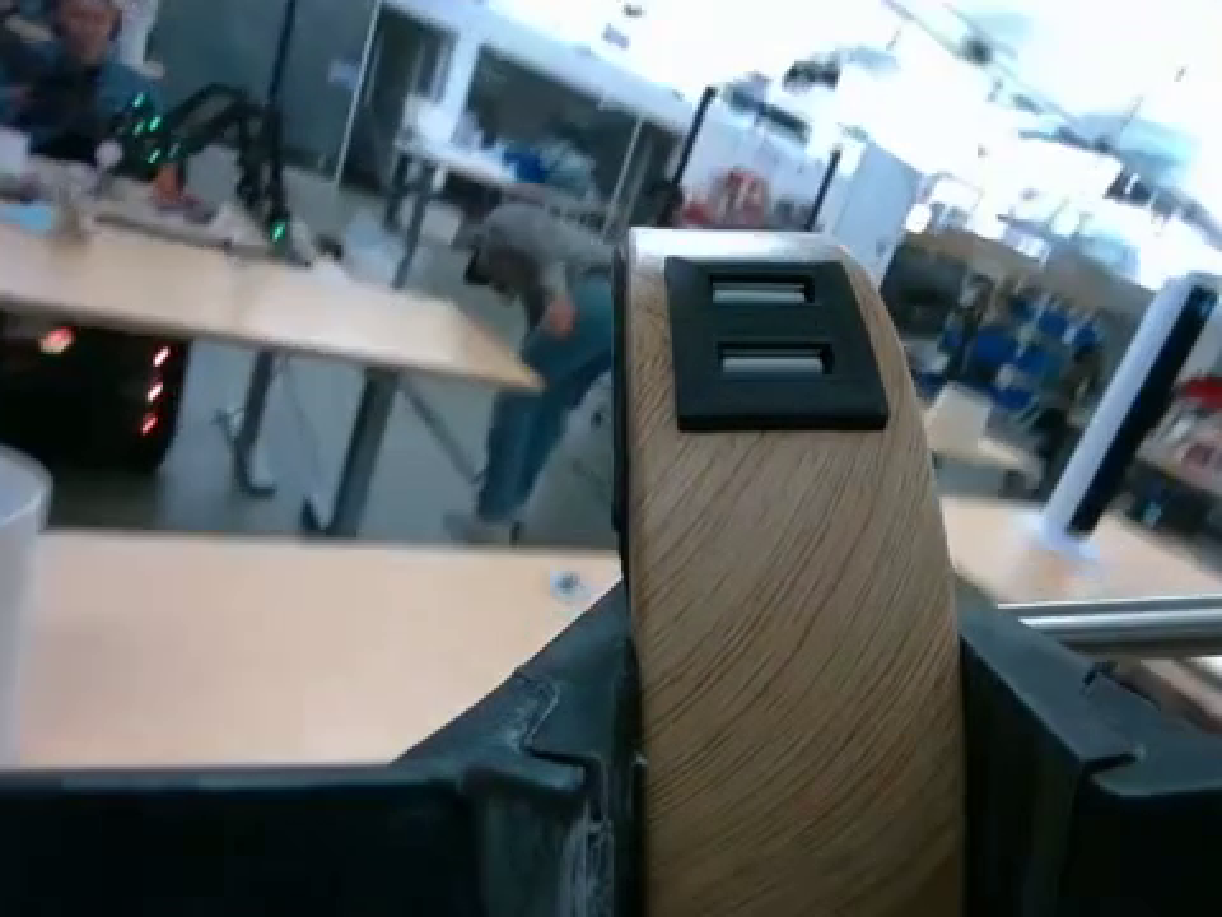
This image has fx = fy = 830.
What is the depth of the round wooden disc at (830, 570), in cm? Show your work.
Actual span: about 3.4 cm
Edge pixels: (629, 583), (949, 563)
Span in pixels = sqrt((949 - 629)^2 + (583 - 563)^2) = 321 px
Distance = focal length * actual span / span in pixels = 830 * 3.4 / 321 = 8.8 cm
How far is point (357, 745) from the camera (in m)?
0.819
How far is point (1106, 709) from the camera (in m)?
0.066
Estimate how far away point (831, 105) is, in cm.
484.9
